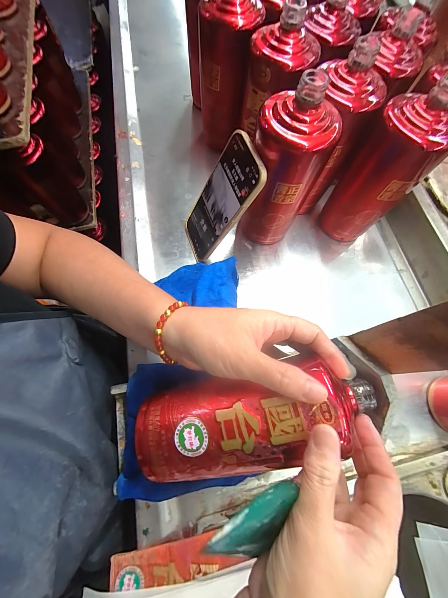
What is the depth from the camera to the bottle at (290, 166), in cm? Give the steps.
Edge pixels: (305, 70), (276, 243)
True size across the view: about 21.9 cm
Size in the image = sqrt((305 - 276)^2 + (243 - 70)^2) = 175 px
Focal length: about 240 px
Distance from the camera = focal length * true size / size in the image = 240 * 21.9 / 175 = 30.0 cm
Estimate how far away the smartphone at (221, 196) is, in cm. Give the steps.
Edge pixels: (254, 147), (195, 259)
True size across the view: about 16.5 cm
Size in the image = sqrt((254 - 195)^2 + (259 - 147)^2) = 127 px
Distance from the camera = focal length * true size / size in the image = 240 * 16.5 / 127 = 31.2 cm
